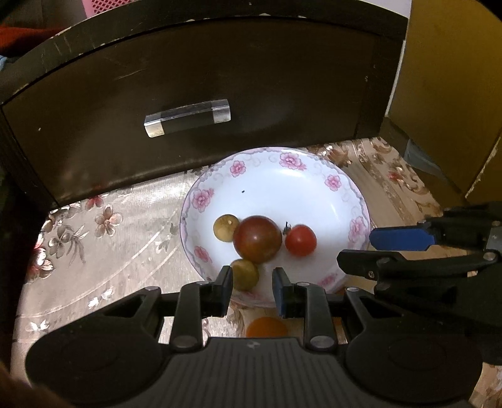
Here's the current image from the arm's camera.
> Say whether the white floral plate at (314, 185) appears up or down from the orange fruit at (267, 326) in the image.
up
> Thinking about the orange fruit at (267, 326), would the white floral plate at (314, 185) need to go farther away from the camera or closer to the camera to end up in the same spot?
closer
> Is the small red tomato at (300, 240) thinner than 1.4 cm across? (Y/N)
N
